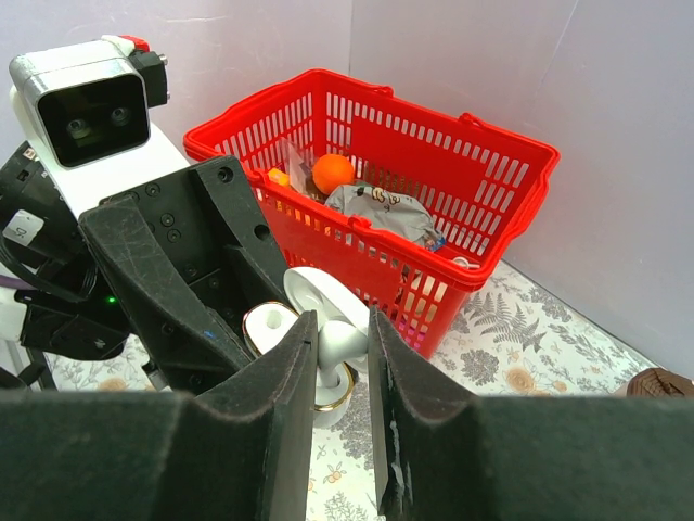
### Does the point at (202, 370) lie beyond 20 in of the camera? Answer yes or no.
no

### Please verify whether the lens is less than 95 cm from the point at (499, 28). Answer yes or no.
yes

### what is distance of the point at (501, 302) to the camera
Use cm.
72.3 cm

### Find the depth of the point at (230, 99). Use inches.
30.6 in

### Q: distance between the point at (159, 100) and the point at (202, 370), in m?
0.131 m

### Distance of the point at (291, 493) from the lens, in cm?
9.3 cm

